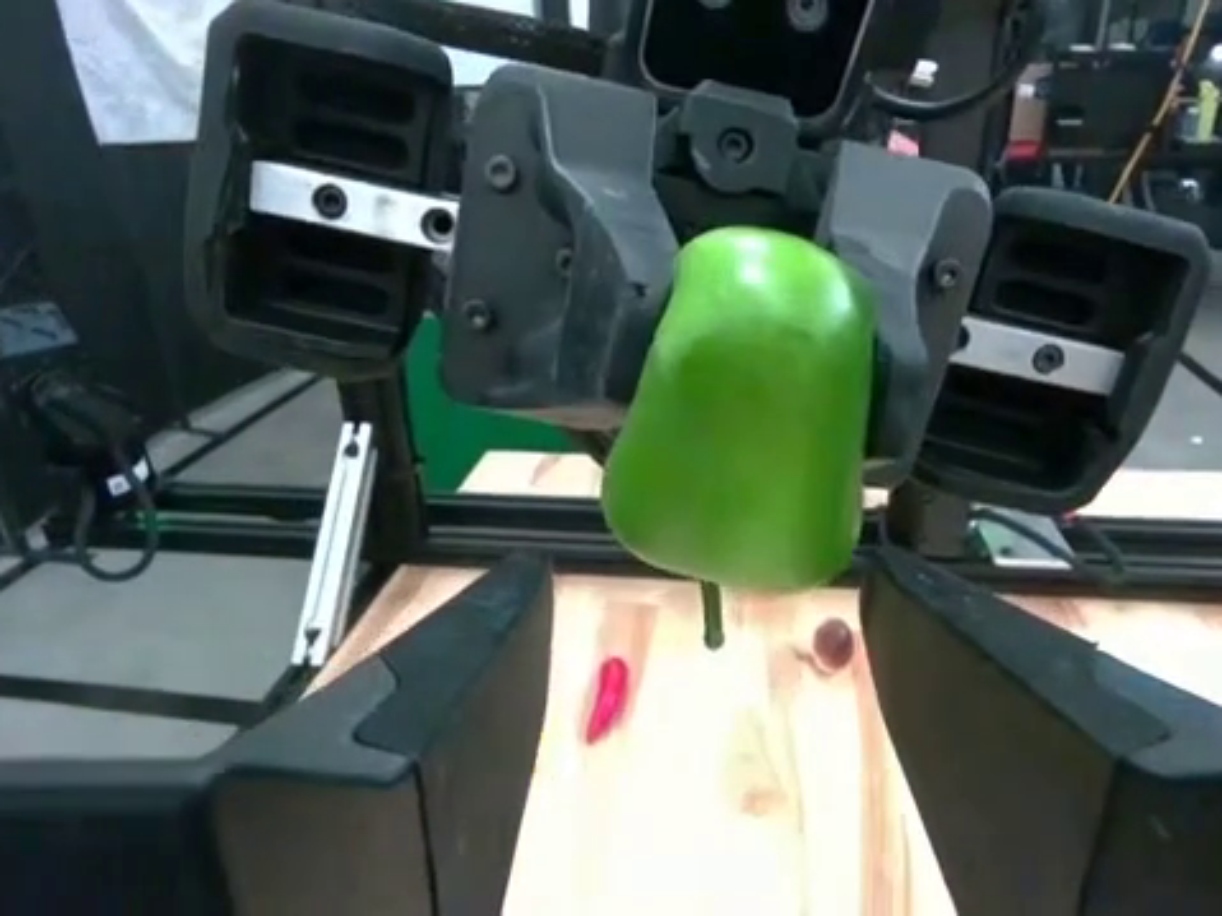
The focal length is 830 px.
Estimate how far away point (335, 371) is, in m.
0.158
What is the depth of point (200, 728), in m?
1.619
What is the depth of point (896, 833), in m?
0.364
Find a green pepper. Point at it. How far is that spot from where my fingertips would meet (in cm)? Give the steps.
Where the fingertips would meet: at (728, 591), depth ~ 10.9 cm
Green pepper: at (736, 460), depth ~ 8.7 cm
Ahead = object depth - fingertip depth = 8.7 - 10.9 = -2.2 cm
Right of the fingertips ~ -0.1 cm
Down from the fingertips ~ -1.7 cm
Distance = sqrt(ahead**2 + right**2 + down**2) = sqrt((-2.2)**2 + (-0.1)**2 + (-1.7)**2) = 2.8 cm
